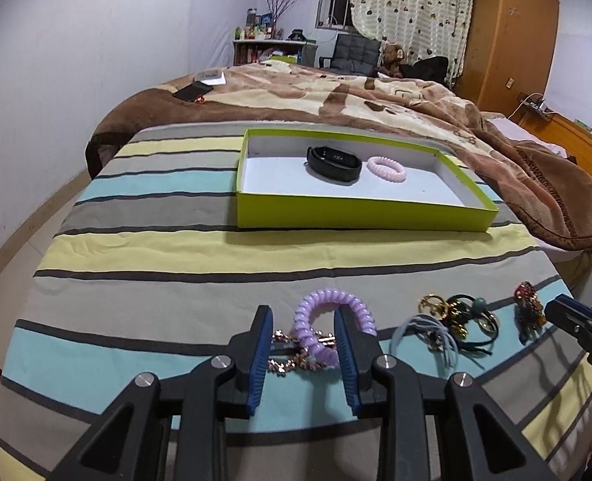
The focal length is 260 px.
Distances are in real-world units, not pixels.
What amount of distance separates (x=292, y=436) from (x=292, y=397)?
2.2cm

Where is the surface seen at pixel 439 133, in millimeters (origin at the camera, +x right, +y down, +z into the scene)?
(470, -356, 707)

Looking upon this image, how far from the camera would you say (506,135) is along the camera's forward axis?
3.297ft

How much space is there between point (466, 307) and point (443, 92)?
145.5cm

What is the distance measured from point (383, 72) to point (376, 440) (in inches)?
105.94

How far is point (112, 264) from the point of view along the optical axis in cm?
16.2

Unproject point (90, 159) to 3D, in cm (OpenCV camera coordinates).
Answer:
(-69.1, -27.4, 63.3)

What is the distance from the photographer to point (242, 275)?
17.2 centimetres

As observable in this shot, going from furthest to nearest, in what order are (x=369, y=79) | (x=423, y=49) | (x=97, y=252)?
1. (x=423, y=49)
2. (x=369, y=79)
3. (x=97, y=252)

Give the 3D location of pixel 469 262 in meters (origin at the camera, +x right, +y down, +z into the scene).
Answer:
(0.164, 0.020, 0.205)

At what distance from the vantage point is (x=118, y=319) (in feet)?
0.435

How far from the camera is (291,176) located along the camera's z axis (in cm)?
27.2

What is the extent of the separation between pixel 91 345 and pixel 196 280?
0.288 ft

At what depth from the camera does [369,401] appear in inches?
2.48

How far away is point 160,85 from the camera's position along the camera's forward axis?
2.312ft

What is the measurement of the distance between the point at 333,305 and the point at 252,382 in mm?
94

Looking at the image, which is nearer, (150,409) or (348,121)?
(150,409)

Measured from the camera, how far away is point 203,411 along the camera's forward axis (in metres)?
0.054

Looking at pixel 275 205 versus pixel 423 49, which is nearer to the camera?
pixel 275 205

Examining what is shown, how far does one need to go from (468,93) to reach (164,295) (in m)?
2.463

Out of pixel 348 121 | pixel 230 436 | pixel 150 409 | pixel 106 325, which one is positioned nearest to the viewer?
pixel 150 409

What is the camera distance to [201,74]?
801 mm

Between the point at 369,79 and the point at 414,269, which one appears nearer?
the point at 414,269
